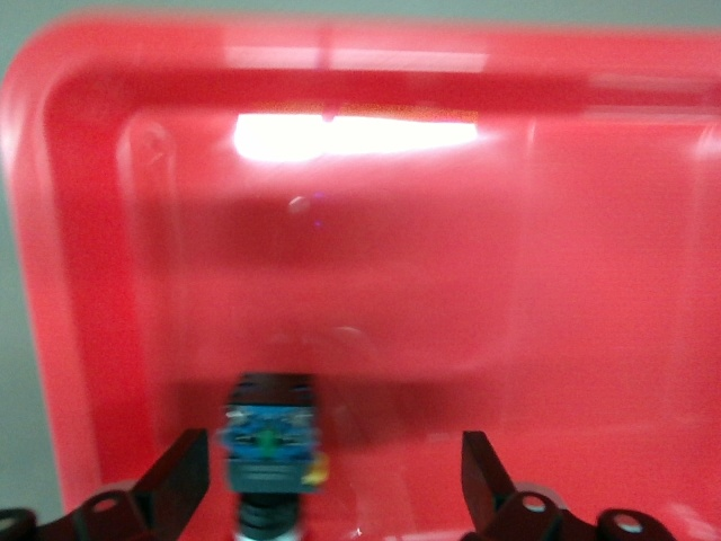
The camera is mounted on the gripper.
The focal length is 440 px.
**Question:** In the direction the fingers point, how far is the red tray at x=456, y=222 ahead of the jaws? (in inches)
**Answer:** Around 1.0 inches to go.

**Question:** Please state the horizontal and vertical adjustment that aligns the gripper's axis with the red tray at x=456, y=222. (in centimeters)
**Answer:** Go 4.9 centimeters right and 8.2 centimeters up.

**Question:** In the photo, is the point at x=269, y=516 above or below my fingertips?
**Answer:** In the photo, the point at x=269, y=516 is below the fingertips.

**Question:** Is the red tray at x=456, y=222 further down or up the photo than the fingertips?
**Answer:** The red tray at x=456, y=222 is further up in the photo.

